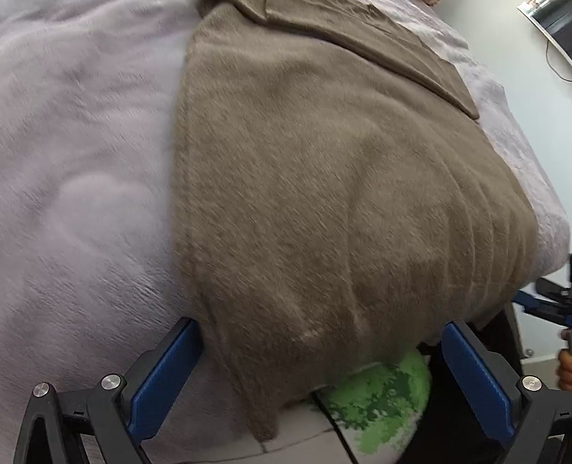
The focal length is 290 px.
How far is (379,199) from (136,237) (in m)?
0.127

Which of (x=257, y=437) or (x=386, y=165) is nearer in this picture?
(x=257, y=437)

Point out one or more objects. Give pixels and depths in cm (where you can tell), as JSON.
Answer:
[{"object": "brown sweater", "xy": [329, 180], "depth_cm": 14.0}, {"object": "pale lilac blanket", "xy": [56, 143]}]

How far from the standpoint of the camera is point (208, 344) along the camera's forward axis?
0.103 m

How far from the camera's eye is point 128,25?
15.3cm

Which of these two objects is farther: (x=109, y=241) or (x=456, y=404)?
(x=456, y=404)

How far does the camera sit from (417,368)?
0.257m

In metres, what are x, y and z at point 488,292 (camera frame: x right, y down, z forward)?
(0.170, 0.051, 0.198)

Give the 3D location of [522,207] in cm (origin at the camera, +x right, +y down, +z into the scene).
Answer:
(26.7, -3.0, 24.9)

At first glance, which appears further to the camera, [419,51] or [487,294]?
[419,51]

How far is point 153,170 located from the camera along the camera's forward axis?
12.3cm

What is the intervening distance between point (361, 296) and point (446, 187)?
10.5cm

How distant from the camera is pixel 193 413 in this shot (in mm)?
113

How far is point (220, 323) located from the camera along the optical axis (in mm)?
97

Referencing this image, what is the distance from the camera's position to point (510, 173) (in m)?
0.298

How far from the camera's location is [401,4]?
0.457 meters

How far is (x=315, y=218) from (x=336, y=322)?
1.83 inches

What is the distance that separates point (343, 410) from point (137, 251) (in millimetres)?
199
